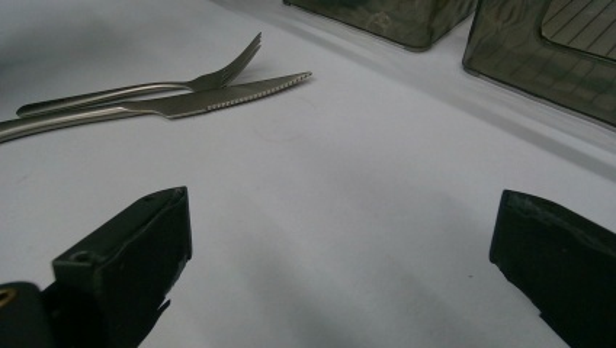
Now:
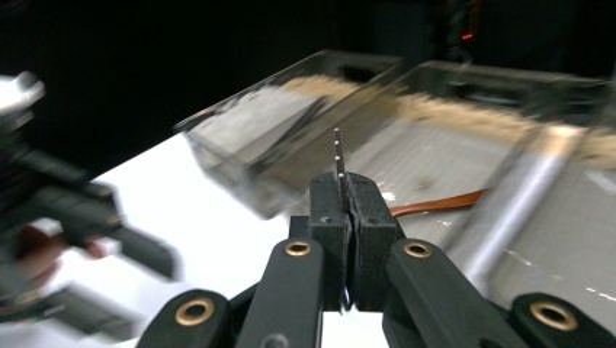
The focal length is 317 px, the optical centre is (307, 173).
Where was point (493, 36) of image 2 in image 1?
out of view
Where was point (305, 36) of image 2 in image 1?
out of view
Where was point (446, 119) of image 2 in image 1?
out of view
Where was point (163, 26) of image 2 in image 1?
out of view
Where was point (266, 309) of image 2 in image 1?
on the gripper
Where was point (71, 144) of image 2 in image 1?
out of view
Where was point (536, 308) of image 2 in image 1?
on the gripper
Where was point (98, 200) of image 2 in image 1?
moved
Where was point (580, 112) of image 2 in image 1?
out of view
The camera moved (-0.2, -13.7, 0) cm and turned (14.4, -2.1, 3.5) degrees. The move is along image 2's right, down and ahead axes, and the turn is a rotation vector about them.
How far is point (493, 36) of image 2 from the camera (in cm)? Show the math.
In image 1: out of view, so can't triangulate
Depth ~ 146.2 cm
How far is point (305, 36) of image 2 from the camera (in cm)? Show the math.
In image 1: out of view, so can't triangulate
Depth ~ 111.9 cm
